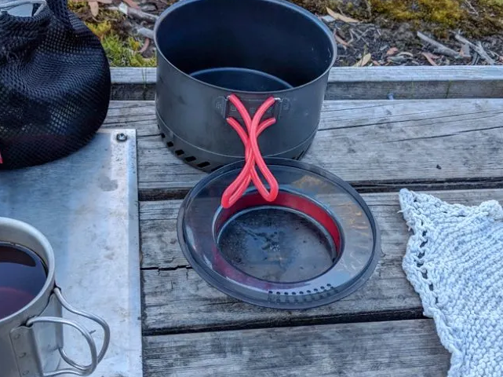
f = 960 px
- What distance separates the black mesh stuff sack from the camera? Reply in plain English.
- 695 millimetres.
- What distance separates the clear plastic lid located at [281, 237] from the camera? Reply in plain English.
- 714 millimetres.
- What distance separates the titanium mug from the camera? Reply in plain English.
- 551 millimetres.
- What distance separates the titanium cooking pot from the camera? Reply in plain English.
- 850 millimetres.
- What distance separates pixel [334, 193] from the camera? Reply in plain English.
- 733 millimetres.
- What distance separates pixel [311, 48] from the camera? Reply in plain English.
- 795 millimetres.
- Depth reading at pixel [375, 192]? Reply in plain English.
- It's roughly 781 millimetres from the lens.
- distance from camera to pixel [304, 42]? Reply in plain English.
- 798 millimetres.
